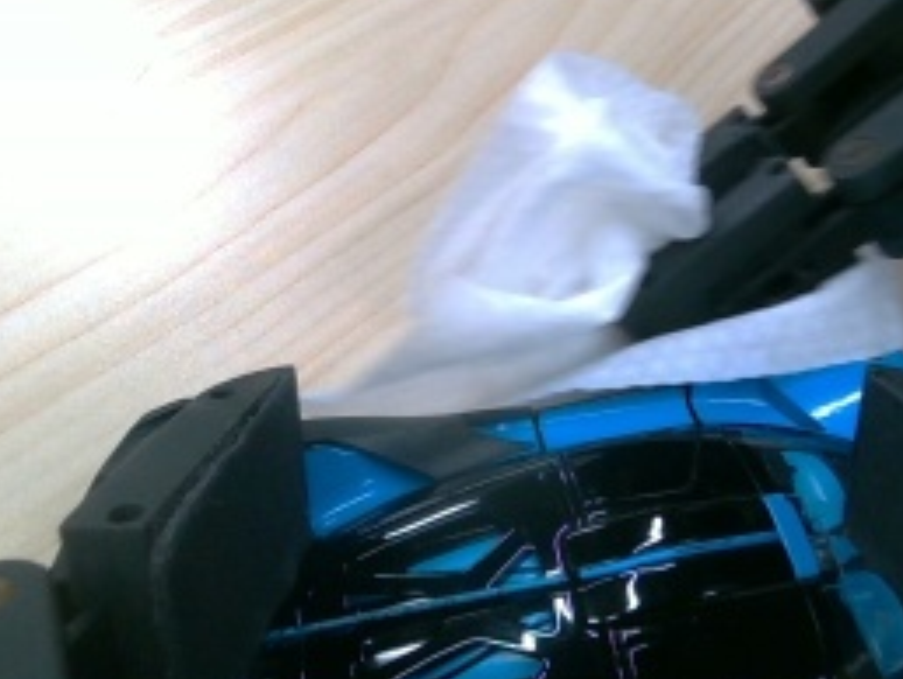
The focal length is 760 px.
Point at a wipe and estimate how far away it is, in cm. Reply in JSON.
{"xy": [579, 194], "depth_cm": 10.9}
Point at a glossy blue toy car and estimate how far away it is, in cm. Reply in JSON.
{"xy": [589, 610], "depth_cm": 8.9}
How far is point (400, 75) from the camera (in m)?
0.20
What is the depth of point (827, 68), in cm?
13.1
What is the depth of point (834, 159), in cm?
11.1
